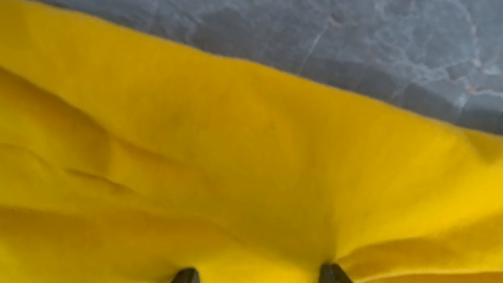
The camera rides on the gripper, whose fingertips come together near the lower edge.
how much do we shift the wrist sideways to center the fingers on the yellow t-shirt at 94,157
1.8in to the left

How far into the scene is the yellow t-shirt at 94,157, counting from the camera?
2.8in

